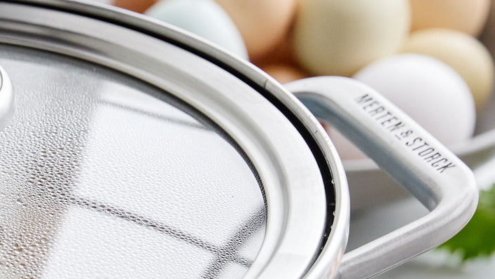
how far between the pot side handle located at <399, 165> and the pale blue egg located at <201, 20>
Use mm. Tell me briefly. That's roughly 212 mm.
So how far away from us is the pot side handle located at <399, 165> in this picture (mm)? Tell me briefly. The pot side handle located at <399, 165> sits about 492 mm away.
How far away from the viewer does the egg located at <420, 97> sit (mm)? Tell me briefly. The camera is 688 mm from the egg located at <420, 97>.
